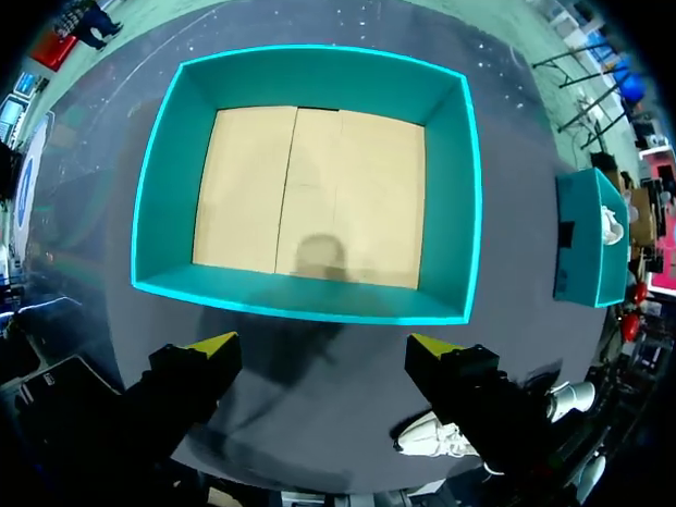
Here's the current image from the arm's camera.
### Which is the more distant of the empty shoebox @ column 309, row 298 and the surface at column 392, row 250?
surface at column 392, row 250

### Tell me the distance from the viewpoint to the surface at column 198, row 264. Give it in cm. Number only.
31.1

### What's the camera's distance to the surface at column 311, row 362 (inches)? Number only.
13.3

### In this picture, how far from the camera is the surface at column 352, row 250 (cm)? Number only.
32.6

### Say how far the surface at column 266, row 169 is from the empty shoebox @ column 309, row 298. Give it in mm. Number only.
205

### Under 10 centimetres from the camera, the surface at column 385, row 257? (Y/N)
N

